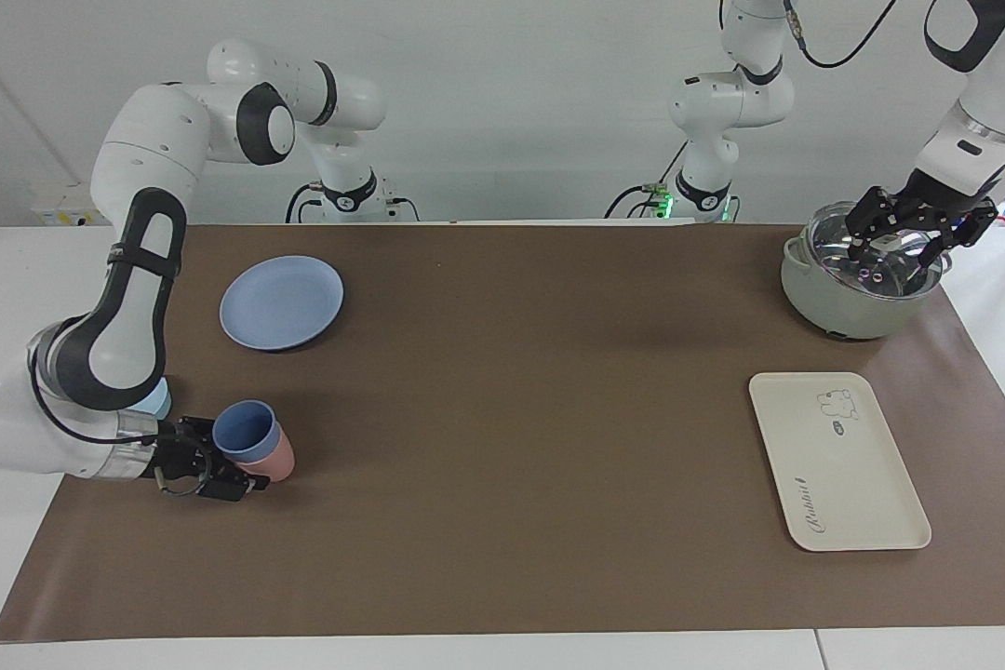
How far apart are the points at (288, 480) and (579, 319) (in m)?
0.578
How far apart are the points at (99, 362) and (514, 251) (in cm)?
76.9
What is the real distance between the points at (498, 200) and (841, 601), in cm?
155.8
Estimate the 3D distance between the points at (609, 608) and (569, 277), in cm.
61.9
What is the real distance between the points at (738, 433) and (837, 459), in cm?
16.0
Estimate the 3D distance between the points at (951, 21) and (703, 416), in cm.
63.0
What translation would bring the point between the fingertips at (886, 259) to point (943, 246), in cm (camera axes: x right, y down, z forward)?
4.8, -1.1, -3.4
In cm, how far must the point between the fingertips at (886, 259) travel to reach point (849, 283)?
27.8
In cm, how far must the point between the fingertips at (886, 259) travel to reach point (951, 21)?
27.9
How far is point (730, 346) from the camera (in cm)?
106.7
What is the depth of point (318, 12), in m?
1.458
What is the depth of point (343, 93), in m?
1.051
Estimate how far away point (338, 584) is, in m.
0.817
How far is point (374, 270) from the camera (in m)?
1.167
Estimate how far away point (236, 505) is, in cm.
88.1
